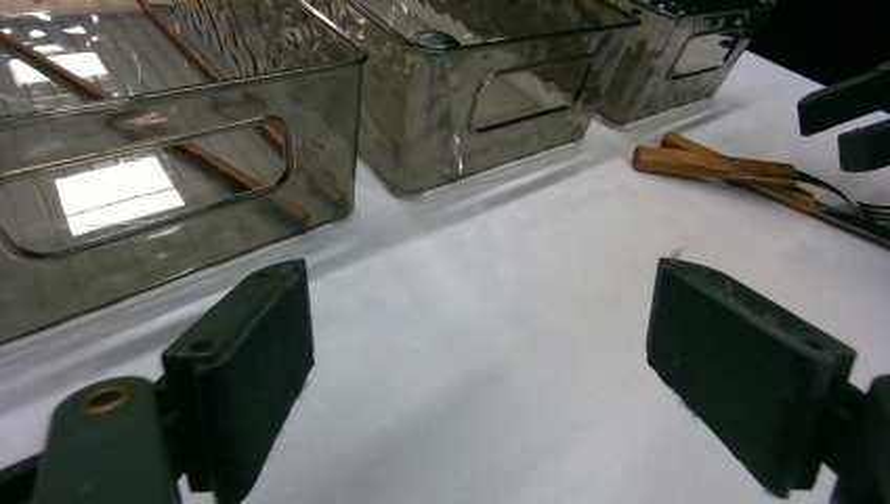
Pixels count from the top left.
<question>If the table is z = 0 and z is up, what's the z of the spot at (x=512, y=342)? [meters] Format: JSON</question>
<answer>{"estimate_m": 0.000}</answer>
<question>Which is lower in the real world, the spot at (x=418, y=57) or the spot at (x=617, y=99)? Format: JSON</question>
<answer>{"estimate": "spot at (x=617, y=99)"}</answer>
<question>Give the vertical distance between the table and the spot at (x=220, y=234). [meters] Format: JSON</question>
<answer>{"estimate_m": 0.018}</answer>
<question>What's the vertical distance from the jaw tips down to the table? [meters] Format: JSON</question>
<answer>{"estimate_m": 0.065}</answer>
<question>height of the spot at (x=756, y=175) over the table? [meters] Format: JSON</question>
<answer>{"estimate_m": 0.015}</answer>
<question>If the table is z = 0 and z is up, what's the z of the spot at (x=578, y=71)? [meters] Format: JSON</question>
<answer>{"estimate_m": 0.051}</answer>
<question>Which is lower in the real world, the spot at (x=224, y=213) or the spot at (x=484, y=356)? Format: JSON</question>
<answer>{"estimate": "spot at (x=484, y=356)"}</answer>
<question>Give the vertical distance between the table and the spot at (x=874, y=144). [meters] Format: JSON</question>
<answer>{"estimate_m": 0.061}</answer>
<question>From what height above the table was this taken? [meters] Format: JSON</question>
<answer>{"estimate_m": 0.149}</answer>
